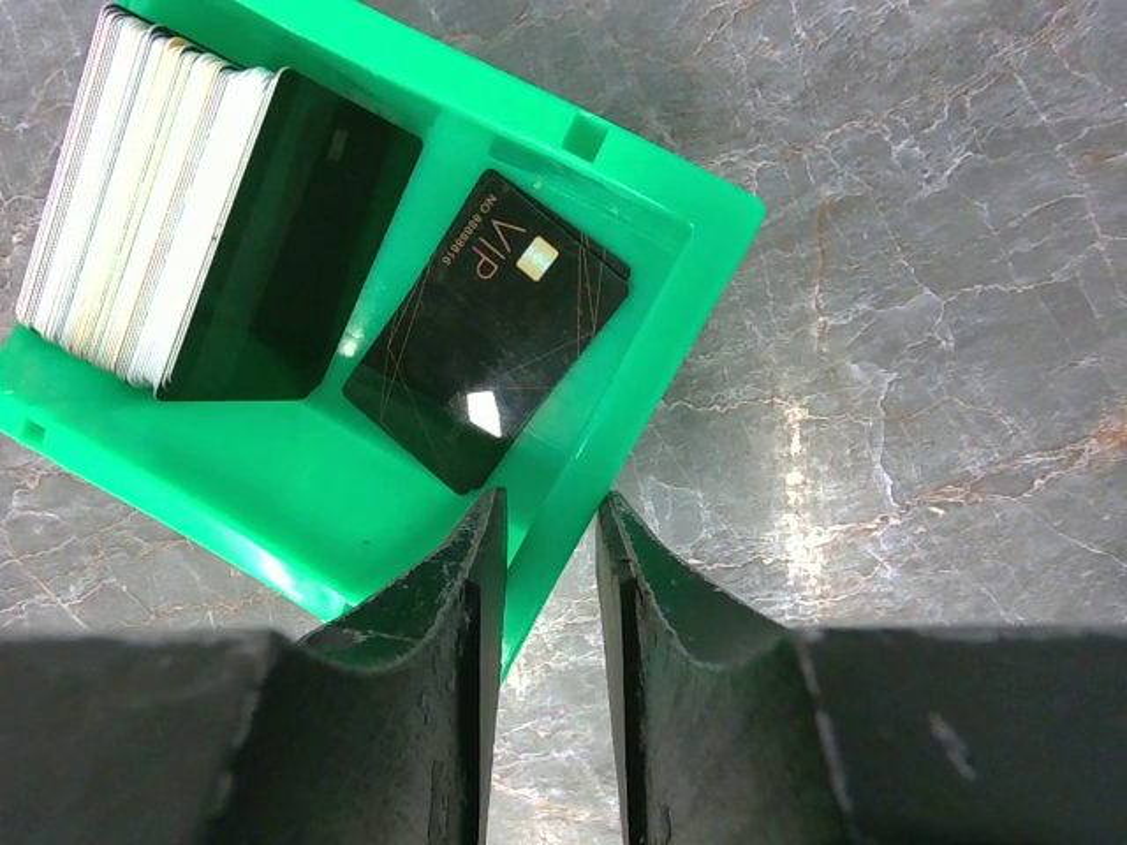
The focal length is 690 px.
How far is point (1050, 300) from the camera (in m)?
0.18
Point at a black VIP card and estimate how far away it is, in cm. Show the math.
Position in the image: (483, 326)
Edge pixels: (405, 446), (564, 223)
Span in pixels = √((564 - 405)² + (446 - 223)²) = 274 px
Real span ≈ 8.3 cm
Depth = focal length · real span / span in pixels = 690 · 8.3 / 274 = 20.9 cm
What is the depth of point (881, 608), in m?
0.21
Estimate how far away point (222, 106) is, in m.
0.16
